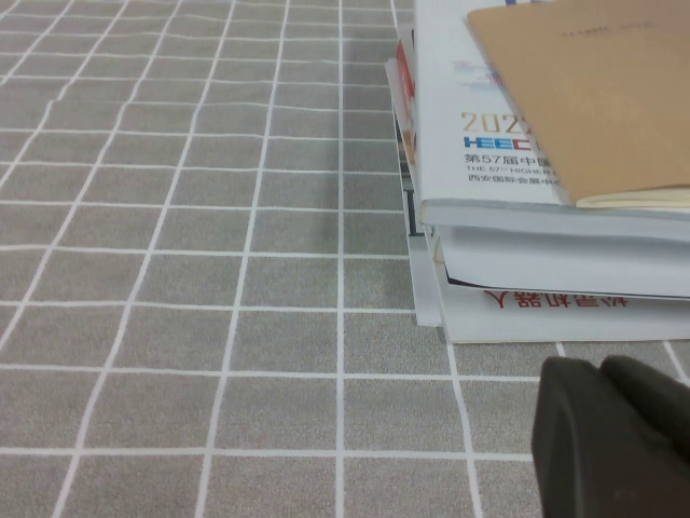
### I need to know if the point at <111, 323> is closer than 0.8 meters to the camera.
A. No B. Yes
B

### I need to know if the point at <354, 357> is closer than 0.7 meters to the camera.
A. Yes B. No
A

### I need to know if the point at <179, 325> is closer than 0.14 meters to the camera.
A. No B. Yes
A

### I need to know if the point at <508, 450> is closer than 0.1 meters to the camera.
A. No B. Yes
A

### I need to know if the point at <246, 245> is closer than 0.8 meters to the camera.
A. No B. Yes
B

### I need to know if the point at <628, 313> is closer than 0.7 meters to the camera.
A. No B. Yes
B

